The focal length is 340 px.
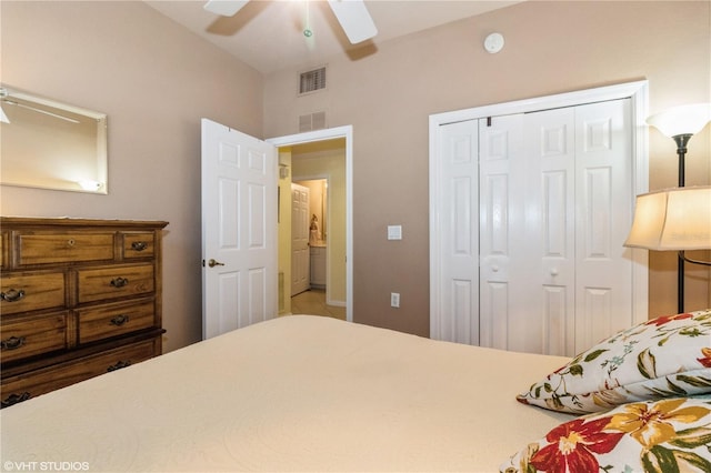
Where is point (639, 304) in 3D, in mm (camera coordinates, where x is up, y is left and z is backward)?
(-425, -1767, -2127)

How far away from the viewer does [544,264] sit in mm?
2406

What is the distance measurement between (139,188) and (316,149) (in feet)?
9.84

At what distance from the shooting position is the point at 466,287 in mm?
2658

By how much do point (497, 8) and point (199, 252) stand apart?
299 cm

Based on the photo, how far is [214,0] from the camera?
167 cm

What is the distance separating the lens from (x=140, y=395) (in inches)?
35.5

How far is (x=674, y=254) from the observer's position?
6.72ft

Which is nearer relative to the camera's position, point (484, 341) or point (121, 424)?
point (121, 424)

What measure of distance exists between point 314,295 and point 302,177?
223 centimetres

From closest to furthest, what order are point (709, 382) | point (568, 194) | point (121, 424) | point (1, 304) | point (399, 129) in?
1. point (709, 382)
2. point (121, 424)
3. point (1, 304)
4. point (568, 194)
5. point (399, 129)

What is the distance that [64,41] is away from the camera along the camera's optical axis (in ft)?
6.70

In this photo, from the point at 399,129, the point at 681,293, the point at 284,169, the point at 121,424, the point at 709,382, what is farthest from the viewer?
the point at 284,169

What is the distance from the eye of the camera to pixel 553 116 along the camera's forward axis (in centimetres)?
237

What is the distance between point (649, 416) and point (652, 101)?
2365 mm

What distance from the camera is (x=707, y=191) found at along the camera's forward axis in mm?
1452

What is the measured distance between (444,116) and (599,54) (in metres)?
1.03

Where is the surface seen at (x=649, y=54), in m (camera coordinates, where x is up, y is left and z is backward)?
(1.12, -1.81, -2.11)

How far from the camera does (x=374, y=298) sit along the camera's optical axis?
2.98m

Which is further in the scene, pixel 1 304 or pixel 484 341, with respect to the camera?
pixel 484 341

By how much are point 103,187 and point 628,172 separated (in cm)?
336

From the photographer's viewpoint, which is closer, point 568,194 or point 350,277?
point 568,194

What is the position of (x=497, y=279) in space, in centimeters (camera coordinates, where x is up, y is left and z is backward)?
(-32, -106, -255)
